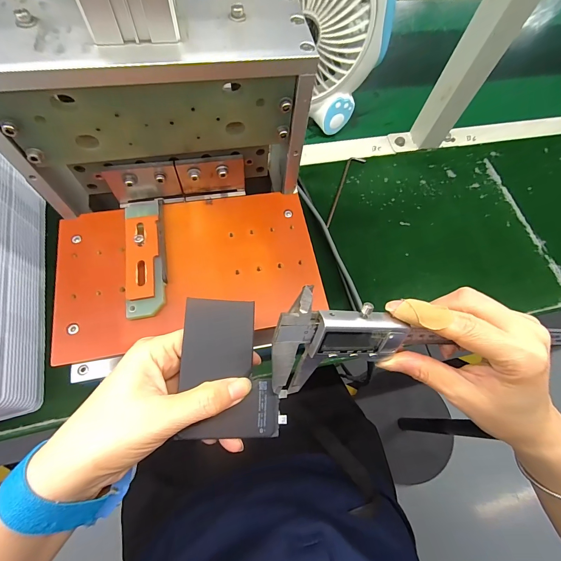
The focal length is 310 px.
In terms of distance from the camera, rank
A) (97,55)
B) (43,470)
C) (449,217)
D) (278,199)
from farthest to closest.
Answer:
(449,217) → (278,199) → (97,55) → (43,470)

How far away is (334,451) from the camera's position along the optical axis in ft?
1.427

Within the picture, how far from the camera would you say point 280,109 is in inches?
9.28

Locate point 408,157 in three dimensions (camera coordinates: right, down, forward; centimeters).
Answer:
(20.9, -20.0, 50.5)

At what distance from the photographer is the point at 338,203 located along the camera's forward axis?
0.458m

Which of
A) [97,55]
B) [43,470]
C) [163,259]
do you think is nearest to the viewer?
[43,470]

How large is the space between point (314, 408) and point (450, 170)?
0.440 metres

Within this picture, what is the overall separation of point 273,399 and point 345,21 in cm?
45.6

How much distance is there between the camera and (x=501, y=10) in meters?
0.341

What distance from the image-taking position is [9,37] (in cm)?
18.8

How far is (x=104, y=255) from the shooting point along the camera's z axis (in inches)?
11.13

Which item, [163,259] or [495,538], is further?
[495,538]

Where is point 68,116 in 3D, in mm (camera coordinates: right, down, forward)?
(-143, -111, 210)

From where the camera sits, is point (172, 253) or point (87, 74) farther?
point (172, 253)

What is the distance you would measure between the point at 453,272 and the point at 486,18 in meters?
0.298

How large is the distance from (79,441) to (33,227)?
0.326m

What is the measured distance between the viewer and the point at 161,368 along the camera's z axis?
0.198 m

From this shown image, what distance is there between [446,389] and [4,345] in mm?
379

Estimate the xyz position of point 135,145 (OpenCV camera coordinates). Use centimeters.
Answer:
(-11.3, -10.5, 24.2)

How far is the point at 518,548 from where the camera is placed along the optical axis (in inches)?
24.34

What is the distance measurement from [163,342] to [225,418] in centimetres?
6.3

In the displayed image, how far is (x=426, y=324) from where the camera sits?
18.2 cm
